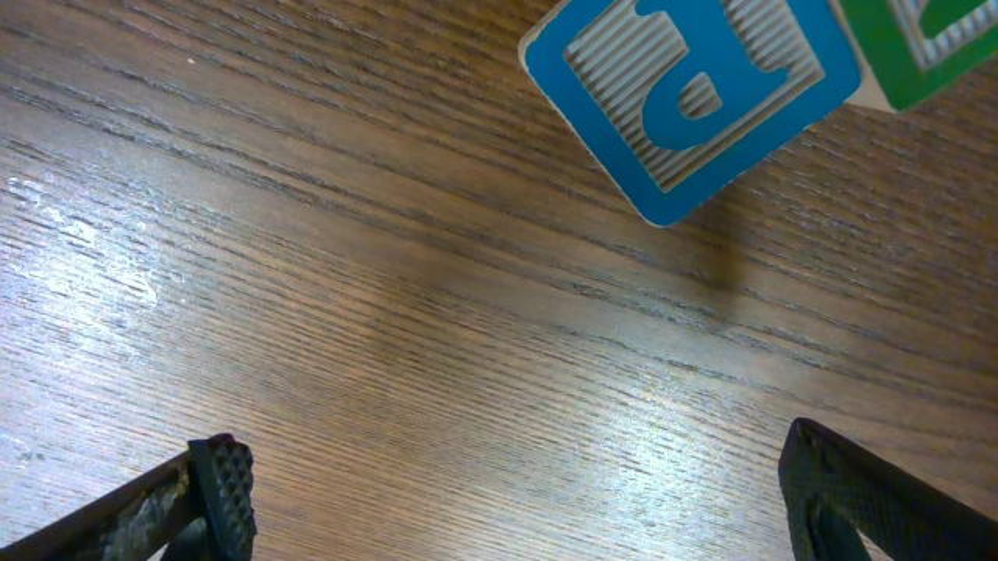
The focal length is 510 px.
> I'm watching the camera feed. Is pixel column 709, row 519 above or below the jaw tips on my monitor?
Below
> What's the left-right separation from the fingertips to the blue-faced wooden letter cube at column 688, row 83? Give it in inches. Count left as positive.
-0.9
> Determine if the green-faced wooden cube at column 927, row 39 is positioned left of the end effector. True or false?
False
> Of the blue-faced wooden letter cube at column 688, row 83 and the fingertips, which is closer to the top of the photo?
The blue-faced wooden letter cube at column 688, row 83
